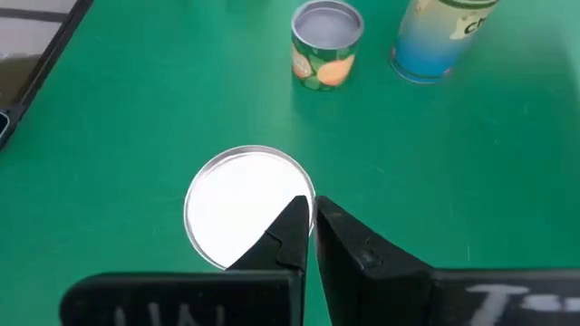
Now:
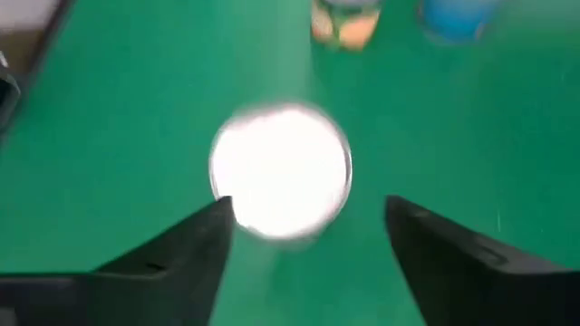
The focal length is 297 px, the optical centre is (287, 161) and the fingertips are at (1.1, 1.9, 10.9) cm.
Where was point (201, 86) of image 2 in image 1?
[185, 123]
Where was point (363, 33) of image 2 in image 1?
[340, 74]
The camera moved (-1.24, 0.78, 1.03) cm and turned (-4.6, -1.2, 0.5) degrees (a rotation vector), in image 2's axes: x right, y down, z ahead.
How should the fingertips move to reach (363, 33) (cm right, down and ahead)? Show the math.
Match in image 1: (340, 74)
Lens distortion: small
Corrected for the turn = (340, 74) rotated by (4.6, 1.2, -0.5) degrees = (347, 47)
Disparity in x = 347 - 363 = -16 px
Pixels from centre = 347 - 287 = 60 px
Depth = (focal length * move right - pixels from centre * move ahead) / disparity = (297 * (-1.24) - 60 * 1.03) / (-16) = (-368.28 - 61.8) / (-16) = -430.08 / (-16) = 26.9 cm
Right of the camera ~ 7.0 cm
Down from the camera ~ -11.7 cm
From the fingertips = (right, down, depth) - fingertips = (7.0, -11.7, 26.9) - (1.1, 1.9, 10.9) = (5.9, -13.6, 16.0) cm
Between the fingers? no
